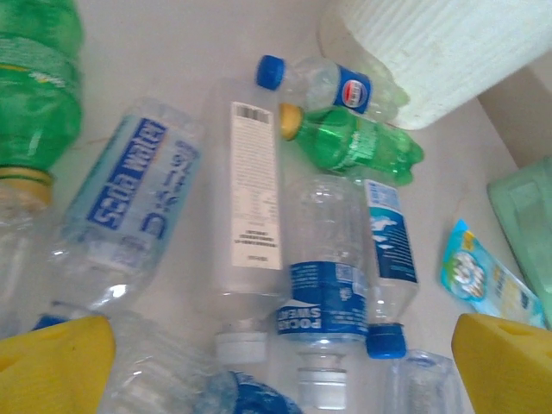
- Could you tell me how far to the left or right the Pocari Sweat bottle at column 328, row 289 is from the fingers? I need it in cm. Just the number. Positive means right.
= 3.1
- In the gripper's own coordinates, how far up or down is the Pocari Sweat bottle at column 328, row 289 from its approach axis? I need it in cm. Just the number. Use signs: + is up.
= -7.1
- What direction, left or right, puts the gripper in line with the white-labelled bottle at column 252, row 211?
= left
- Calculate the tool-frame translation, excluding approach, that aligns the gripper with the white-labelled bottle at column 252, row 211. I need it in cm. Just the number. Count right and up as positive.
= -1.8, -2.6
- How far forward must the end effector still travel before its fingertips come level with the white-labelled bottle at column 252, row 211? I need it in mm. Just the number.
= 126
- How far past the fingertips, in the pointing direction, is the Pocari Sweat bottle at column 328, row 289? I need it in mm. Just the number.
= 106
